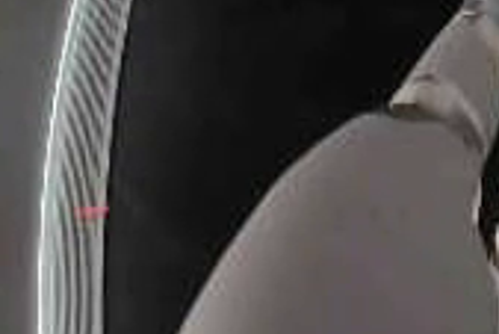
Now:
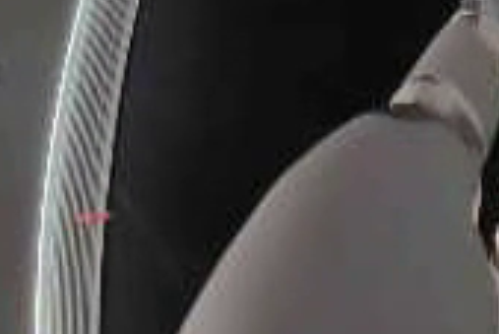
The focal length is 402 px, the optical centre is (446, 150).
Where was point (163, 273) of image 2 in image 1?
[164, 262]
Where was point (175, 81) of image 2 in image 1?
[172, 70]
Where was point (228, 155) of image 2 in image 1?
[227, 141]
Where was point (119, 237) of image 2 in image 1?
[119, 229]
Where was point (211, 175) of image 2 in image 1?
[209, 162]
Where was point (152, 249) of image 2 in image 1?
[152, 240]
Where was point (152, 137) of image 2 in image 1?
[149, 128]
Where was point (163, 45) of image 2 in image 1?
[159, 36]
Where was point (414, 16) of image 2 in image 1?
out of view
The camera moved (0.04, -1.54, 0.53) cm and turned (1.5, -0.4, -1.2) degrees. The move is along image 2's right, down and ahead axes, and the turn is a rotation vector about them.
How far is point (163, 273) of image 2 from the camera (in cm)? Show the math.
Match in image 1: (164, 262)
Lens distortion: too large to triangulate
Depth by eye ≈ 103.6 cm
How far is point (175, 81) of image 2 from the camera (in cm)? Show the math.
Match in image 1: (172, 70)
Lens distortion: too large to triangulate
Depth by eye ≈ 111.0 cm
